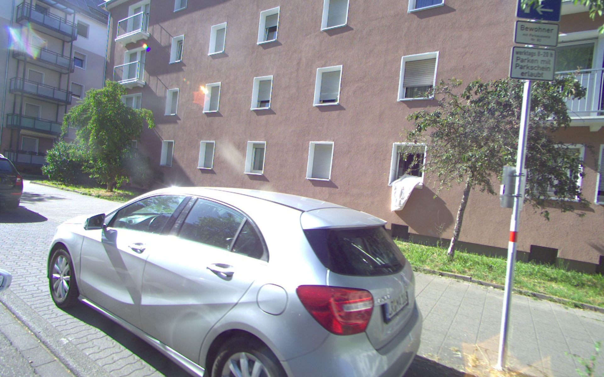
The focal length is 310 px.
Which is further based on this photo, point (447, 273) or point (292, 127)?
point (292, 127)

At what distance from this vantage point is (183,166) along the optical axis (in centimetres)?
1639

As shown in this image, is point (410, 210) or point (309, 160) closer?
point (410, 210)

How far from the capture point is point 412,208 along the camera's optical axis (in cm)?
991

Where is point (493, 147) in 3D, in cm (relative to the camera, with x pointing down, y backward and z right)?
(-95, -614, 376)

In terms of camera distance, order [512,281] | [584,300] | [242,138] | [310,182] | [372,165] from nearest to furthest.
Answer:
[584,300], [512,281], [372,165], [310,182], [242,138]

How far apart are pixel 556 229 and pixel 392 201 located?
14.0 feet

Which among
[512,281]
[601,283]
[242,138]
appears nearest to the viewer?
[512,281]

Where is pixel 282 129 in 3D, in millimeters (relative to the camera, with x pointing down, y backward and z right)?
(-2704, -12882, -860)

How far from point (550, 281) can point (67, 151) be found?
23.5 meters

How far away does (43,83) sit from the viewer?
27416mm

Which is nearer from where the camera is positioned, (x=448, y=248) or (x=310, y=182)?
(x=448, y=248)

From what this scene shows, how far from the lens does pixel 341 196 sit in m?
11.3

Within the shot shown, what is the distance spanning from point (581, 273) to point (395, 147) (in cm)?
578

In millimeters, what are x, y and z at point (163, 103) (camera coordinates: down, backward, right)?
(-5105, -17618, -7928)

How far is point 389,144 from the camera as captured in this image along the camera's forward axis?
10.4m

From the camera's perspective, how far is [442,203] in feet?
30.9

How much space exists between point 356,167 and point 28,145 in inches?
1213

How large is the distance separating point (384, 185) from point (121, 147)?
1380 centimetres

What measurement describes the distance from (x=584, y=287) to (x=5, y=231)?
11.9m

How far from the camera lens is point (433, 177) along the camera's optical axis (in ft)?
26.2

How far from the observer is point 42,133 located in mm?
27551

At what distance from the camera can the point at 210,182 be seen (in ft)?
49.8
